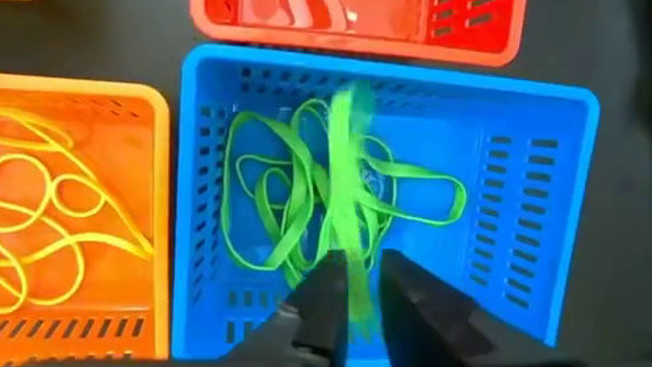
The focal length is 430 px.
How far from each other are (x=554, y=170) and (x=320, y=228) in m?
0.102

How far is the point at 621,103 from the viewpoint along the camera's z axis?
9.22 inches

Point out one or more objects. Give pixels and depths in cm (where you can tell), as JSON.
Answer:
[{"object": "green band", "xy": [343, 137]}, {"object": "blue basket", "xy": [554, 96], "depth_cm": 16.2}]

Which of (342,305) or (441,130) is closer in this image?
(342,305)

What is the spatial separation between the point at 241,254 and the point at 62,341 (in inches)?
3.22

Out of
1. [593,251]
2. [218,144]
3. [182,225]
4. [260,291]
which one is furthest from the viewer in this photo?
[593,251]

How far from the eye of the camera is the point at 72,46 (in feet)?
0.587

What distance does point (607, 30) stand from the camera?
0.744 feet

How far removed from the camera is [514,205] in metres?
0.197

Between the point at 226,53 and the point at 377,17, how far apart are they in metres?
0.090

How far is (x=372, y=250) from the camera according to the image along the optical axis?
0.672ft

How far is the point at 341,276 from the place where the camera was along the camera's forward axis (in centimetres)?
8.7

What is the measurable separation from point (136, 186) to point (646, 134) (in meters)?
0.268

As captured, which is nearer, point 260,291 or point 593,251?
point 260,291

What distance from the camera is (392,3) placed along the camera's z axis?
198mm

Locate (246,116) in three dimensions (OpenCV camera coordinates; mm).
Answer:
(-35, -29, 189)

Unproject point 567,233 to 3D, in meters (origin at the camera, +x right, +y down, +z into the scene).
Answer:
(0.096, 0.020, 0.171)

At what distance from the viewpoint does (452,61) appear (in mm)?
151
